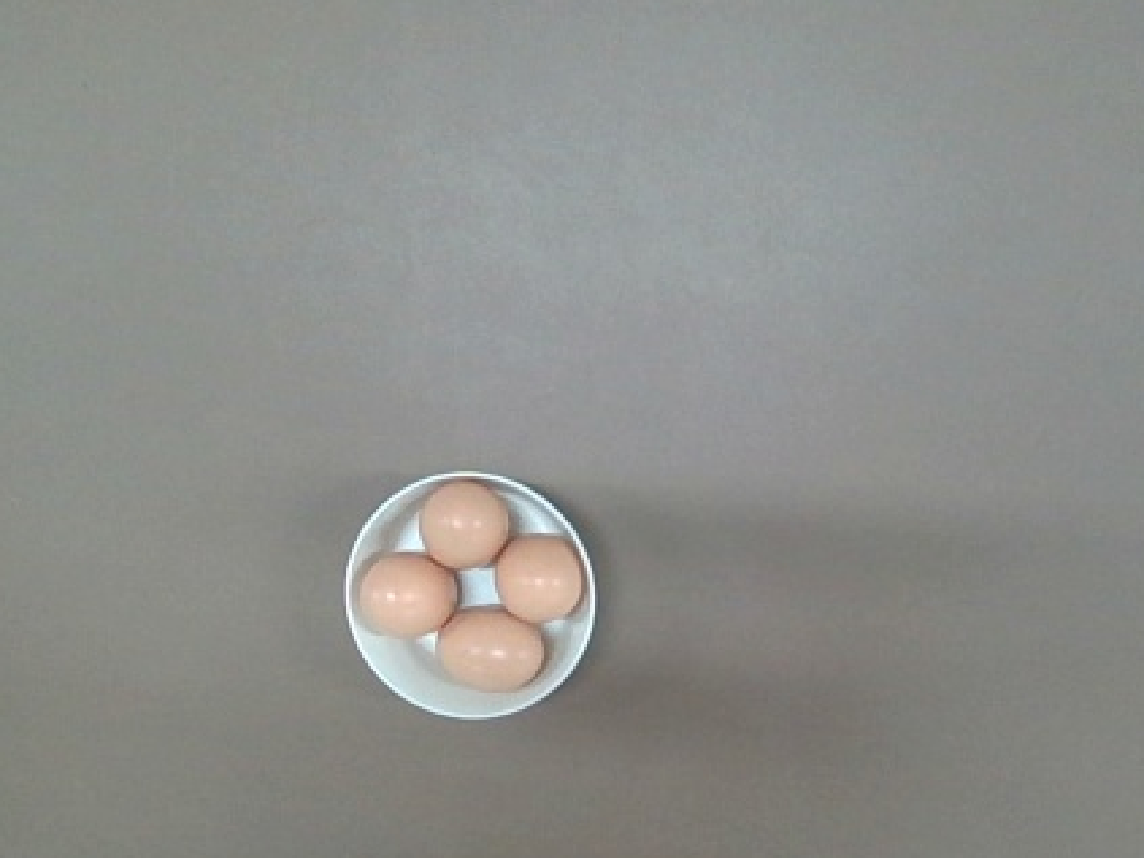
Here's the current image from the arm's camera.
the brown egg near (493, 653) aperture needed: 0.05 m
range to the brown egg near (493, 653): 0.50 m
the bowl distance from viewpoint: 0.51 m
